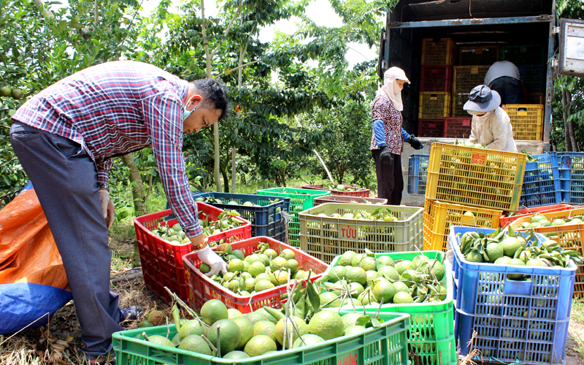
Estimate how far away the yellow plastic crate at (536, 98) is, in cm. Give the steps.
Edge pixels: (527, 98), (544, 98)
Physical size: about 35.6 cm
Size in pixels = 544 - 527 = 17 px
Focal length: about 400 px
Depth = focal length * physical size / size in pixels = 400 * 35.6 / 17 = 837.6 cm
